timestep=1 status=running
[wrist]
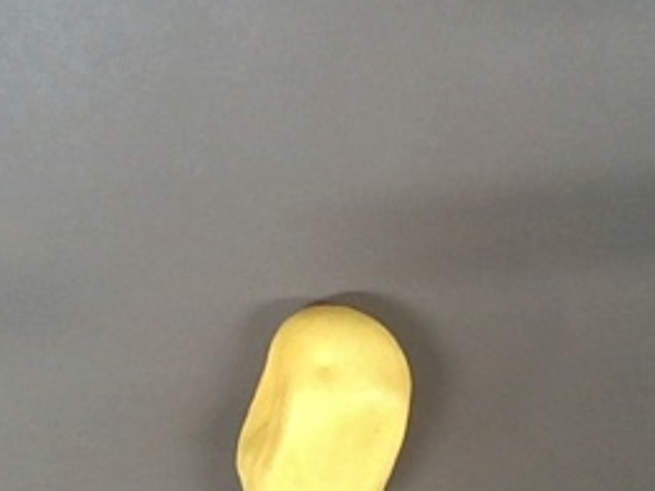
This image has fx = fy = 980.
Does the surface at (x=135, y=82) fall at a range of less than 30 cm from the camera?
no
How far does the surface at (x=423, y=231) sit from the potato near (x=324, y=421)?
8.2 cm
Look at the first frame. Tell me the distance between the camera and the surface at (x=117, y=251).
38.2 cm
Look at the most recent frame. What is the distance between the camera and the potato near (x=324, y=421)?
35.2 cm
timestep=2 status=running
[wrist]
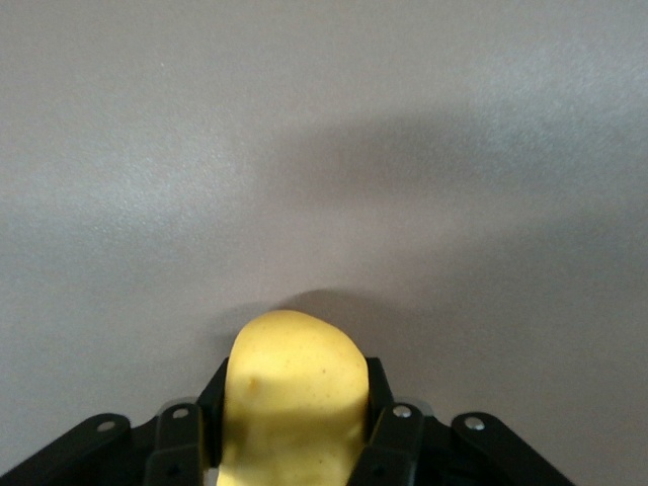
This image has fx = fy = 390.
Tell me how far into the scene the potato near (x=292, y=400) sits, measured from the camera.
11.9 cm
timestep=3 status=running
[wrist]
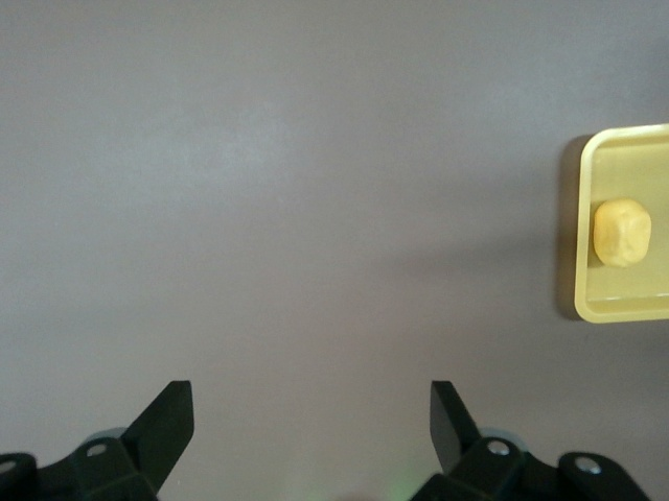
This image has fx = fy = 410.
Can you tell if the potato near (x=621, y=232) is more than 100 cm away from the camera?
no
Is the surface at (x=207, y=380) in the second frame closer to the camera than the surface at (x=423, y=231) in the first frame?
yes
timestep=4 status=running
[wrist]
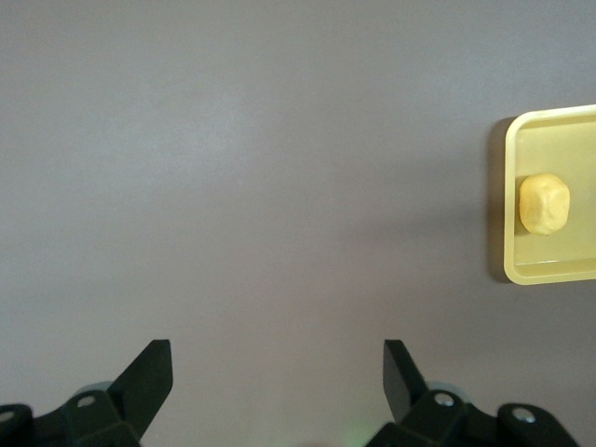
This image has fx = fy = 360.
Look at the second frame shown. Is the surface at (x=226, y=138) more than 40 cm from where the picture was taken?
no
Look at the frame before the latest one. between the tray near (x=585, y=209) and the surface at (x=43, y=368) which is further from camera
the surface at (x=43, y=368)
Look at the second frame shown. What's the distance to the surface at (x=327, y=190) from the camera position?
15.0 cm
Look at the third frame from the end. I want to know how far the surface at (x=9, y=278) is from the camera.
16.2 cm
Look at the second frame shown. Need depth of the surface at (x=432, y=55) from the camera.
14.0 cm
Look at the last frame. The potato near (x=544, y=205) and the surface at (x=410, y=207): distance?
18.8 cm
